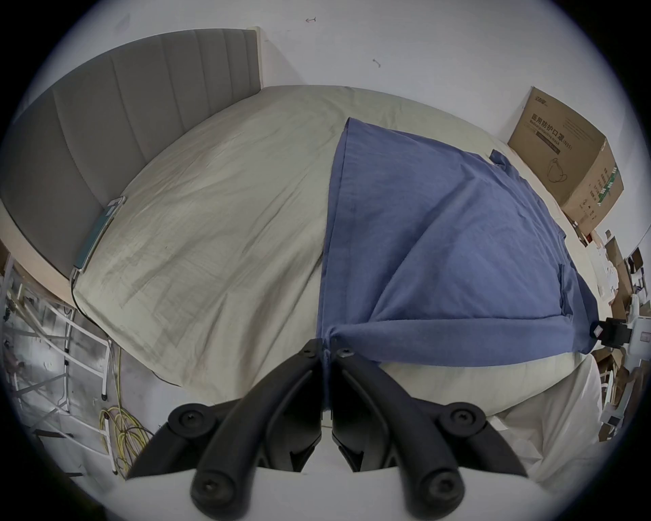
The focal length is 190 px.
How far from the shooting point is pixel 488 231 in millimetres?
209

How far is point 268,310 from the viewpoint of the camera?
0.479ft

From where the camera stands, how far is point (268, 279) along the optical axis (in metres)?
0.161

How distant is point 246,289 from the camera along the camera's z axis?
0.154m

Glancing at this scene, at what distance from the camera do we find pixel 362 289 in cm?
16.3

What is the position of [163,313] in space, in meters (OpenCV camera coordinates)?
(-0.151, 0.049, 0.134)

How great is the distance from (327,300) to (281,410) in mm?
105

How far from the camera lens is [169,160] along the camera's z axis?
288mm

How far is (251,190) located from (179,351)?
0.199m

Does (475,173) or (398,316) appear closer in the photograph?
(398,316)

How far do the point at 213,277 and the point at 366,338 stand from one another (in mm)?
143

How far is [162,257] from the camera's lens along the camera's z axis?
16.6 centimetres

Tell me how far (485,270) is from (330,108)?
53.9 centimetres

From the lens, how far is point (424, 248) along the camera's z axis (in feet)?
0.605

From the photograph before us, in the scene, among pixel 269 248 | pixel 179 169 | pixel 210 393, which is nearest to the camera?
pixel 210 393

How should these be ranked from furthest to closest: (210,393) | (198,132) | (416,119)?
(416,119), (198,132), (210,393)

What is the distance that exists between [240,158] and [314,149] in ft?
0.408

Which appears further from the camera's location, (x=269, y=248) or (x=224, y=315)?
(x=269, y=248)

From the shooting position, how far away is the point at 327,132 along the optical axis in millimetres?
327

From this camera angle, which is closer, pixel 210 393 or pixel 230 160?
pixel 210 393

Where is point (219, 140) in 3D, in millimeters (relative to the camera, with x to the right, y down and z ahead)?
(-227, -259, 318)

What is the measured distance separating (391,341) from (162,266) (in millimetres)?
236

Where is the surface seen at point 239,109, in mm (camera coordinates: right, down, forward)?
(-280, -496, 458)
